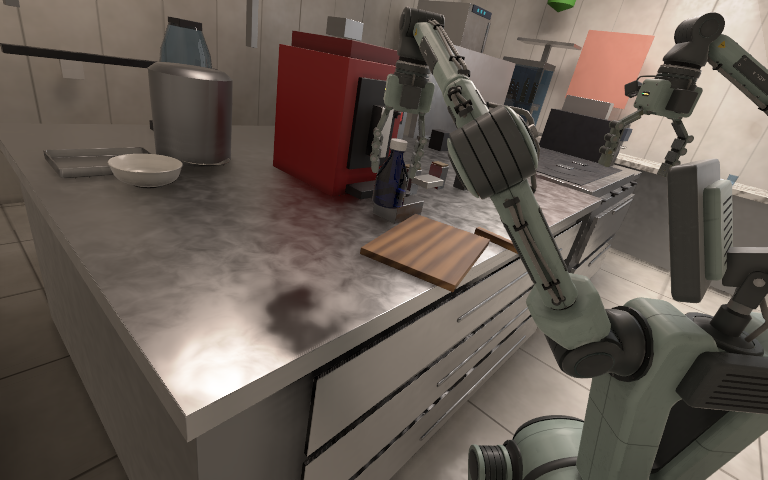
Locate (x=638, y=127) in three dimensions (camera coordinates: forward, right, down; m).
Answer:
(4.328, 2.893, -1.279)

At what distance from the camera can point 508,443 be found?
0.928 meters

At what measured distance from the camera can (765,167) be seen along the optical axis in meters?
3.723

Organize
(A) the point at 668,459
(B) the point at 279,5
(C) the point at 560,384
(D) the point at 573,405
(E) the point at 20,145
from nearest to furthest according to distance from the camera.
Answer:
(A) the point at 668,459, (E) the point at 20,145, (D) the point at 573,405, (C) the point at 560,384, (B) the point at 279,5

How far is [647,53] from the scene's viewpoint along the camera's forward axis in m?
3.816

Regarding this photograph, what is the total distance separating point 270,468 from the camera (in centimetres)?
82.6

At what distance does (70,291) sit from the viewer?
120.5 centimetres

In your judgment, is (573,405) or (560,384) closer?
(573,405)

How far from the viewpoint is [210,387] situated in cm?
54.1

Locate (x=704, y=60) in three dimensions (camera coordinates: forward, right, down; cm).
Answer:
(63.7, 53.6, -30.0)

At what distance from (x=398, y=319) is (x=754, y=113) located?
4782mm

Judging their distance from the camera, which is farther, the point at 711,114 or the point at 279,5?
the point at 711,114

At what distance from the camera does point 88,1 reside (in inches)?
101.59

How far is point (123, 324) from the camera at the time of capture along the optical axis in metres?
0.623

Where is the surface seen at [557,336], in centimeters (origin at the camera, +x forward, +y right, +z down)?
(53.5, 24.4, 13.6)

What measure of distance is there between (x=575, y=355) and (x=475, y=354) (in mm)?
836

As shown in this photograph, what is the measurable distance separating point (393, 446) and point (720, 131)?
467.6cm

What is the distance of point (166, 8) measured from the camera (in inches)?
114.70

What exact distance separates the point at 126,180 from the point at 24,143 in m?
0.557

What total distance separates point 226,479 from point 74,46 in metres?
3.182

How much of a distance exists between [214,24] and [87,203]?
2.886 metres

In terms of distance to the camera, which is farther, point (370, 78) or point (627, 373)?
point (370, 78)

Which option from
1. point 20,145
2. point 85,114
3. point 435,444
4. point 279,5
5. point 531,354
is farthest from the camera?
point 279,5
